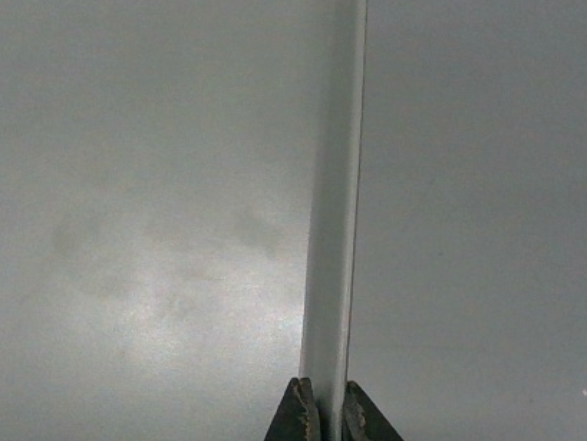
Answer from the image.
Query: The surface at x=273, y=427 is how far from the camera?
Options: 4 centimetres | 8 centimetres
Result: 8 centimetres
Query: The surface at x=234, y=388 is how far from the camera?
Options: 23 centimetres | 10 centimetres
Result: 10 centimetres
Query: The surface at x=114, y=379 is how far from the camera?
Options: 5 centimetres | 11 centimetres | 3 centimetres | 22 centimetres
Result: 11 centimetres
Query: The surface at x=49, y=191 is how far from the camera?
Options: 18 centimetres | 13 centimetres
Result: 13 centimetres
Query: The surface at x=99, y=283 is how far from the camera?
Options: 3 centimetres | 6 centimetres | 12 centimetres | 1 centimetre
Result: 12 centimetres
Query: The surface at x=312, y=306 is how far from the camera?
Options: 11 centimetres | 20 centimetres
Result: 11 centimetres
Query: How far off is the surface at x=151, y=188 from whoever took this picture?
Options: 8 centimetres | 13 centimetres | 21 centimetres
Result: 13 centimetres
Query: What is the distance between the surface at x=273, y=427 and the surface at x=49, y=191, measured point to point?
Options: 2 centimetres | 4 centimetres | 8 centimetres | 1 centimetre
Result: 8 centimetres
